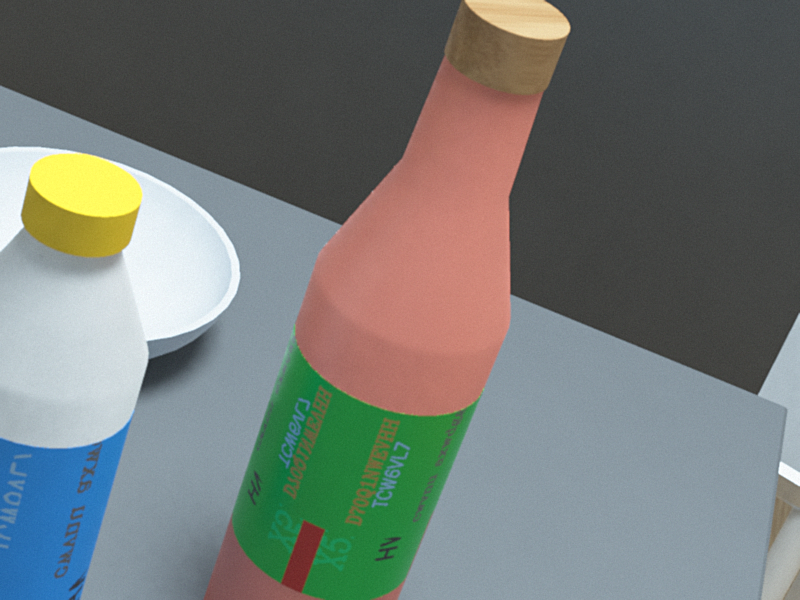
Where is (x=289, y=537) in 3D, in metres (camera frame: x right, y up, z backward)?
(-0.034, -0.072, -0.568)

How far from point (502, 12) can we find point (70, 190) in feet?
0.40

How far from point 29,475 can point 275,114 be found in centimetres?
52.8

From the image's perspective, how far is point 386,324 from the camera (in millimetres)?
525

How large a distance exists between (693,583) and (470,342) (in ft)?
0.72

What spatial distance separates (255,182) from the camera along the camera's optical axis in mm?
1037

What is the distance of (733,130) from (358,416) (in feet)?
1.53

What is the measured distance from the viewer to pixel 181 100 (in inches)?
40.33

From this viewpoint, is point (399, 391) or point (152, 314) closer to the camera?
point (399, 391)

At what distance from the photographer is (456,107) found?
0.51m

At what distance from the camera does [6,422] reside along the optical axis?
49.9 cm

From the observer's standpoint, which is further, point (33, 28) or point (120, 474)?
point (33, 28)

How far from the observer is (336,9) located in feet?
3.20

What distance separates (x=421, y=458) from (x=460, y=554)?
0.14 metres

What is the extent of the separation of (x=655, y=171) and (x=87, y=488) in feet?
1.70

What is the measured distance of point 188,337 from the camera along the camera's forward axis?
68.9 centimetres

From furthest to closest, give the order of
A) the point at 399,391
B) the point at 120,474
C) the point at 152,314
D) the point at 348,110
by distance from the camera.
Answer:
the point at 348,110, the point at 152,314, the point at 120,474, the point at 399,391

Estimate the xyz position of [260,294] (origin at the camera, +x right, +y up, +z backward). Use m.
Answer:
(-0.058, 0.002, -0.779)

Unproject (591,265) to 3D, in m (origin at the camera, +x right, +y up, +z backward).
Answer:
(0.103, 0.019, -1.009)

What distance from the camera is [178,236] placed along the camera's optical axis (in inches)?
29.87

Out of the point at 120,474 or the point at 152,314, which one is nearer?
the point at 120,474

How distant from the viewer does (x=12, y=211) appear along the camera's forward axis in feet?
2.47

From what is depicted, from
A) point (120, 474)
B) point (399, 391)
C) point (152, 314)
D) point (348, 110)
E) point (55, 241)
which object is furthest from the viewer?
point (348, 110)
